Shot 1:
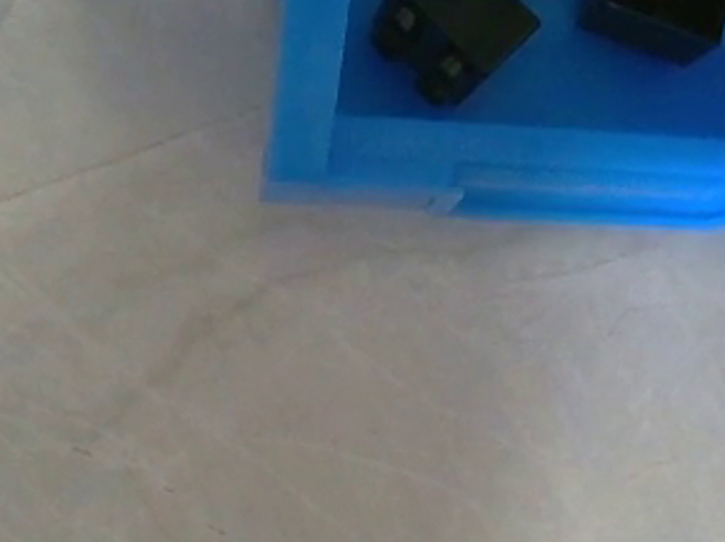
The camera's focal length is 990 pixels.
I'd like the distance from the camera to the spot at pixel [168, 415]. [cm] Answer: 24.5 centimeters
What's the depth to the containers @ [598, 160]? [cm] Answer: 21.0 centimeters
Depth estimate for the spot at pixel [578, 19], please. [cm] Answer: 26.1 centimeters
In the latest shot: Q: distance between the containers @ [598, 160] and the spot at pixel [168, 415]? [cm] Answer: 12.1 centimeters
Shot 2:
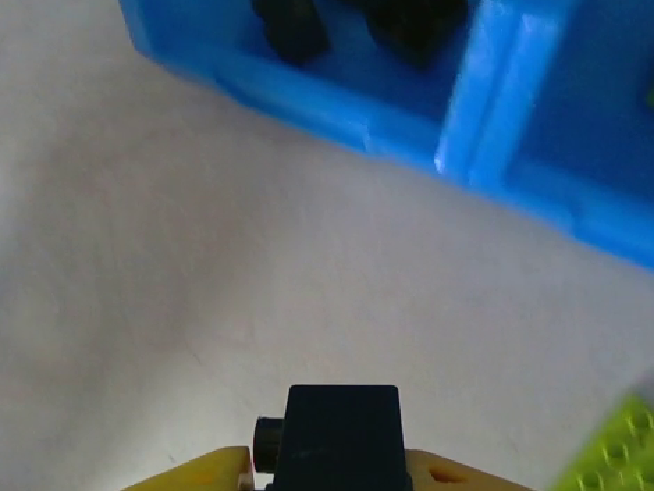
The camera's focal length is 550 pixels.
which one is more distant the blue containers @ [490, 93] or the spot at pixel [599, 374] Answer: the spot at pixel [599, 374]
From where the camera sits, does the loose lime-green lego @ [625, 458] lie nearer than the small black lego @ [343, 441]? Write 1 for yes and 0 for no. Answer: 0
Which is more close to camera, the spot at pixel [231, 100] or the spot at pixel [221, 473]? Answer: the spot at pixel [221, 473]
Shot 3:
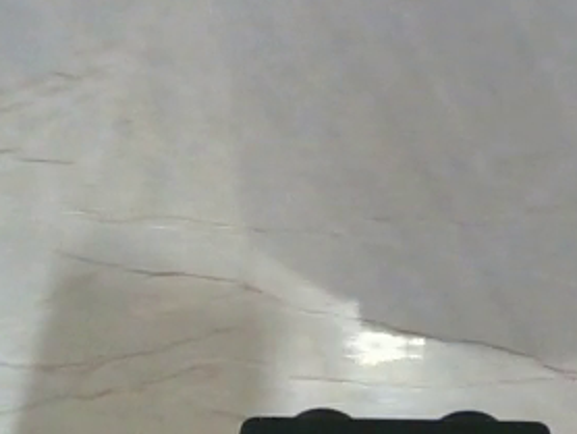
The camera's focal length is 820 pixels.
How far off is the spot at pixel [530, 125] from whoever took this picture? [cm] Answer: 9.8 centimeters
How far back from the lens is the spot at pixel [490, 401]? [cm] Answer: 11.5 centimeters
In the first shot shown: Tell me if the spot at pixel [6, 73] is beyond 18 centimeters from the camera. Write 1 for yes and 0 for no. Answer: 1
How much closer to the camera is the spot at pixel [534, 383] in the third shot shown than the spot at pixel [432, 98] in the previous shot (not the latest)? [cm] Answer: 14.8 centimeters
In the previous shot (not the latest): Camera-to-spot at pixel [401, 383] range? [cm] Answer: 25.6 centimeters
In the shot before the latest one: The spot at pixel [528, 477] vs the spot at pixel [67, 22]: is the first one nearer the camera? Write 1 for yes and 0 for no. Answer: 1
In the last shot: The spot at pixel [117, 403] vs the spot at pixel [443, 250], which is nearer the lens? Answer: the spot at pixel [443, 250]
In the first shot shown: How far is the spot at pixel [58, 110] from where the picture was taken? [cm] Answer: 24.7 centimeters
